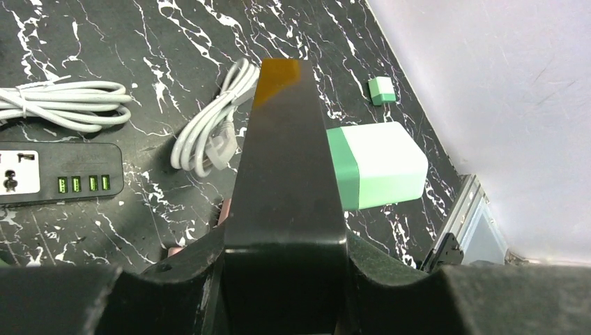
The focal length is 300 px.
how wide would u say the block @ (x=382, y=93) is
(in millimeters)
45
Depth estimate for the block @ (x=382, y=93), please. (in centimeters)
53.3
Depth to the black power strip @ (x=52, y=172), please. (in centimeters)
24.5
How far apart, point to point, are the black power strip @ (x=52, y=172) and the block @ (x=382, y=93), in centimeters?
48.1
